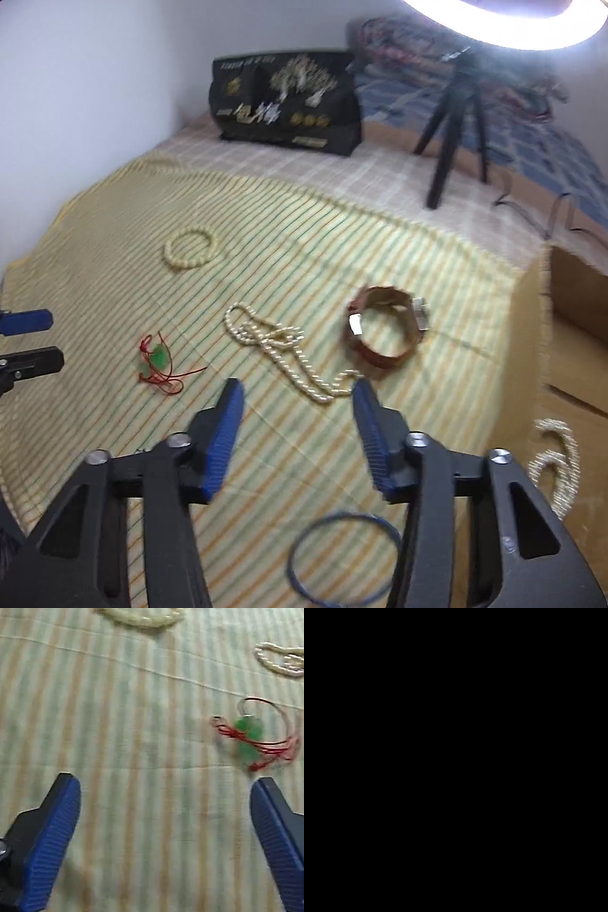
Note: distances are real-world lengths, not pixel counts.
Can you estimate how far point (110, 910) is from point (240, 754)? 10.8 cm
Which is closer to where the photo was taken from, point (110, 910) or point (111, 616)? point (110, 910)
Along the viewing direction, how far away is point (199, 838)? 16.7 cm
